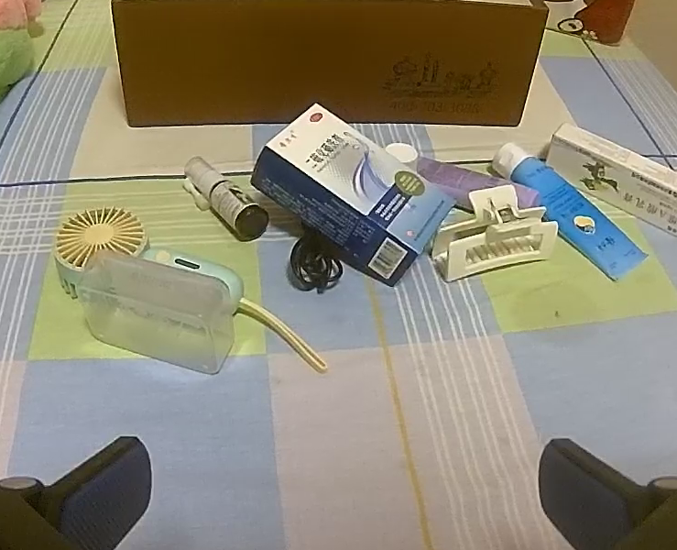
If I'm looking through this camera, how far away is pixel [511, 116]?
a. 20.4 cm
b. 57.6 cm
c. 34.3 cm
b

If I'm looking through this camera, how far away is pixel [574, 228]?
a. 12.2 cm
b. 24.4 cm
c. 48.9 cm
c

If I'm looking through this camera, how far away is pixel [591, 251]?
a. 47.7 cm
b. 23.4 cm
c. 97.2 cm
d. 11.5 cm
a

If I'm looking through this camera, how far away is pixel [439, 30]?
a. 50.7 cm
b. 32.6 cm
a

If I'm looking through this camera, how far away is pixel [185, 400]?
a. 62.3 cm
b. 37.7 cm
b

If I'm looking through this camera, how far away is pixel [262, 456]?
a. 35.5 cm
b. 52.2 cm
a

